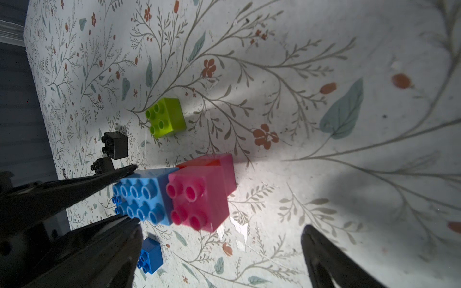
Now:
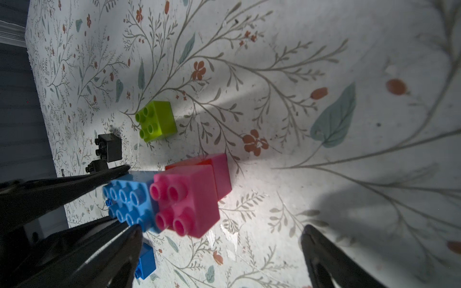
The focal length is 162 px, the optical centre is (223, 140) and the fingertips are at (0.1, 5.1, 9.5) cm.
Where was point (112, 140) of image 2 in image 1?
[118, 137]
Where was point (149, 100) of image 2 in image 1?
[157, 97]
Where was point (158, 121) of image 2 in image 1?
[169, 118]
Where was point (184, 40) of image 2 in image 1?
[194, 39]
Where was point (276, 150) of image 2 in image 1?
[286, 143]
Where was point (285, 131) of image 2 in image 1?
[295, 125]
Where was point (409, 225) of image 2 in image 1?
[413, 208]
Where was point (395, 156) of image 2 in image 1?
[400, 145]
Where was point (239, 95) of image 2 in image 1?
[250, 91]
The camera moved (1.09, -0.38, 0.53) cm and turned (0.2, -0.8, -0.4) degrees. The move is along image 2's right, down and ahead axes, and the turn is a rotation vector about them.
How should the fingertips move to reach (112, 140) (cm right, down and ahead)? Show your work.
Same point in image 1: (118, 137)
Lens distortion: small
Without the rotation = (118, 137) rotated by (-0.2, 0.8, 0.4) degrees = (121, 137)
Disparity in x = 121 − 112 = 9 px, too small to triangulate
Estimated depth ≈ 23.3 cm
Right of the camera ≈ -16.2 cm
Down from the camera ≈ -0.1 cm
From the fingertips = (right, down, depth) − fingertips = (-16.2, -0.1, 23.3) − (0.1, 5.1, 9.5) = (-16.3, -5.2, 13.8) cm
Between the fingers? no
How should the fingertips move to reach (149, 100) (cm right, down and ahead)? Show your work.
Same point in image 1: (157, 97)
Lens distortion: small
Without the rotation = (157, 97) rotated by (-0.2, 0.8, 0.4) degrees = (160, 97)
Disparity in x = 160 − 149 = 11 px
Pixels from centre = 160 − 223 = -63 px
Depth = (focal length × move right − pixels from centre × move ahead) / disparity = (162 × 1.09 − (-63) × 0.53) / 11 = (176.58 − (-33.39)) / 11 = 209.97 / 11 = 19.1 cm
Right of the camera ≈ -8.8 cm
Down from the camera ≈ -4.5 cm
From the fingertips = (right, down, depth) − fingertips = (-8.8, -4.5, 19.1) − (0.1, 5.1, 9.5) = (-8.9, -9.6, 9.6) cm
Between the fingers? no
